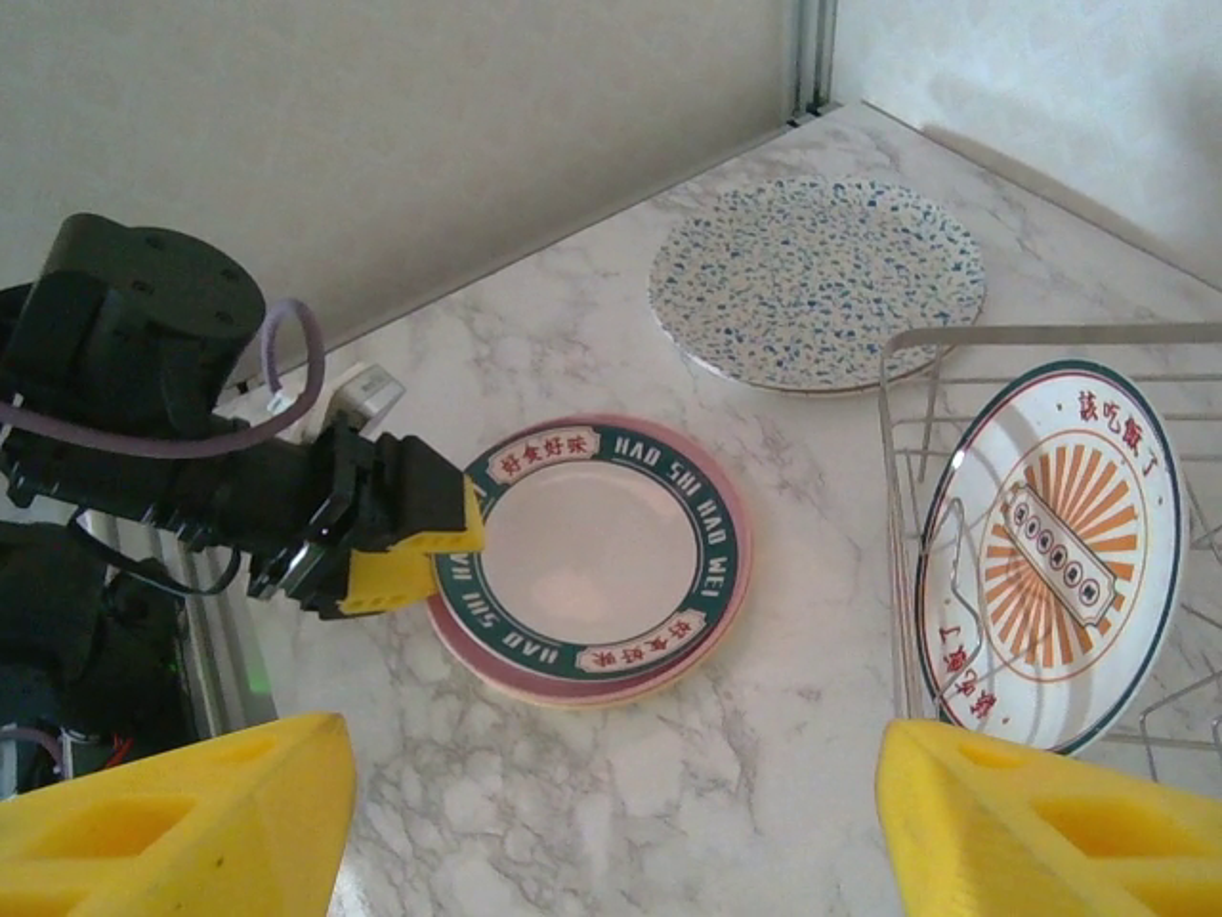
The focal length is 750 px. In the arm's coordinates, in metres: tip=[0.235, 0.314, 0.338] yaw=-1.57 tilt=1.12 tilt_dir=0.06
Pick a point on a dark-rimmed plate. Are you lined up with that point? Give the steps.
Dark-rimmed plate: at (594, 564)
Going straight down, the gripper lands: below the picture
Offset right in the picture ≈ -0.056 m
Offset up in the picture ≈ 0.221 m
Picture right, in the arm's axes = (cos(yaw), sin(yaw)) = (cos(-1.57), sin(-1.57)) = (0.001, -1.000)
Picture up, in the arm's axes = (-sin(yaw), cos(yaw)) = (1.000, 0.001)
Move = offset right × picture right + offset up × picture up = -0.056 × (0.001, -1.000) + 0.221 × (1.000, 0.001) = (0.221, 0.056) m
Goal = tip + move = (0.235, 0.314) + (0.221, 0.056) = (0.456, 0.370) m
Distance to move = √(0.221² + 0.056²) = 0.228 m
Lined up (within 0.02 m)? 0.228 ≥ 0.02, so no
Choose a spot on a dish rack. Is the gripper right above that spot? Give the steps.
Dish rack: at (1011, 333)
Going straight down, the gripper lands: below the picture
Offset right in the picture ≈ 0.187 m
Offset up in the picture ≈ 0.281 m
Picture right, in the arm's axes = (cos(yaw), sin(yaw)) = (cos(-1.57), sin(-1.57)) = (0.001, -1.000)
Picture up, in the arm's axes = (-sin(yaw), cos(yaw)) = (1.000, 0.001)
Move = offset right × picture right + offset up × picture up = 0.187 × (0.001, -1.000) + 0.281 × (1.000, 0.001) = (0.281, -0.187) m
Goal = tip + move = (0.235, 0.314) + (0.281, -0.187) = (0.516, 0.127) m
Distance to move = √(0.281² + (-0.187)²) = 0.338 m
Lined up (within 0.02 m)? 0.338 ≥ 0.02, so no
